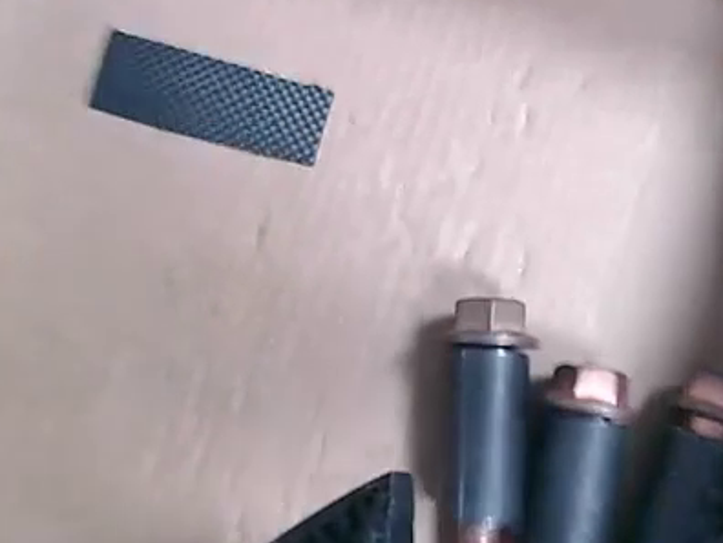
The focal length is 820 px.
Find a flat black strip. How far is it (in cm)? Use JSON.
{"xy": [210, 97], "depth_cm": 17.5}
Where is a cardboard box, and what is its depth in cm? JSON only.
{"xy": [143, 386], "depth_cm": 17.2}
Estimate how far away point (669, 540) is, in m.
0.16
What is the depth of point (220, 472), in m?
0.17
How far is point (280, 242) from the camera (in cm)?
17.5
